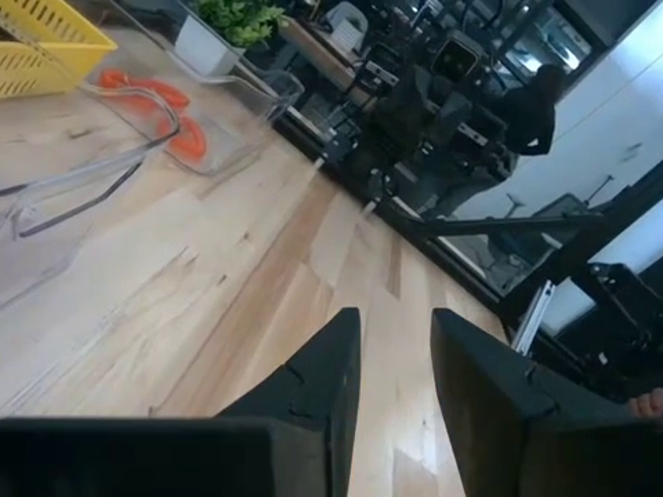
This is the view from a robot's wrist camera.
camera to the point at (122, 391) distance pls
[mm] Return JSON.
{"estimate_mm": 245}
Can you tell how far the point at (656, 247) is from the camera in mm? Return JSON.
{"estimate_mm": 3027}
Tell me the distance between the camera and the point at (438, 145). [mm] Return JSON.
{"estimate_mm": 584}
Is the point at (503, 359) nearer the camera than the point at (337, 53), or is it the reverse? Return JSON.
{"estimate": "point at (503, 359)"}
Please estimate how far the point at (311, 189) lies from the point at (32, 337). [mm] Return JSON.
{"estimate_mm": 446}
